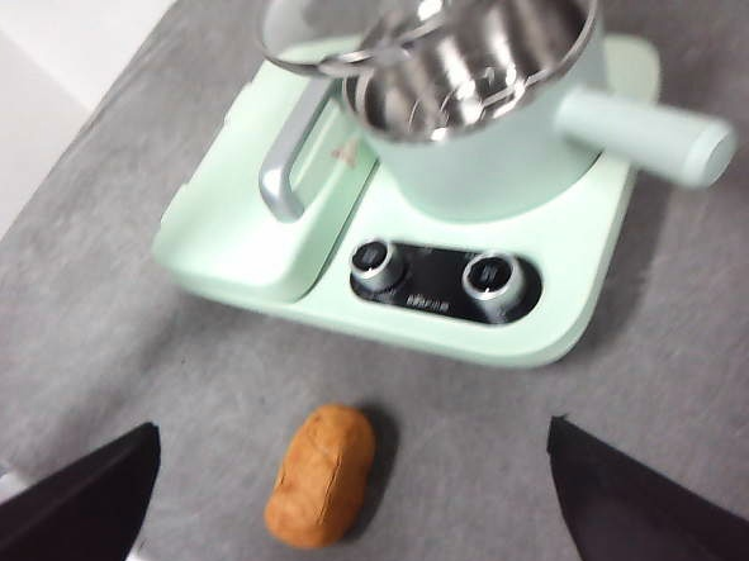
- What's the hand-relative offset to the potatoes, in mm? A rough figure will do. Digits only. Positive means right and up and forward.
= (-22, -153, 183)
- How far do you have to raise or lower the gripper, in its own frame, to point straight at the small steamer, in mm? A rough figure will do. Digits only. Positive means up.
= 52
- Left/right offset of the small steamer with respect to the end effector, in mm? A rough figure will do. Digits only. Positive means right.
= 64
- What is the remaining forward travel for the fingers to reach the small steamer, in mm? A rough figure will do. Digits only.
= 210
